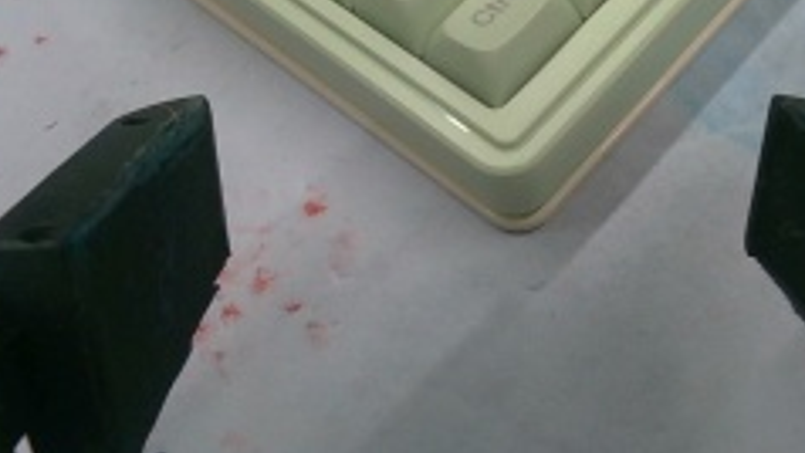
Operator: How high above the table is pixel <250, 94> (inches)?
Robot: About 0.0 inches.
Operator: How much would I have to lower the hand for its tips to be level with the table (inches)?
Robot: About 1.2 inches.
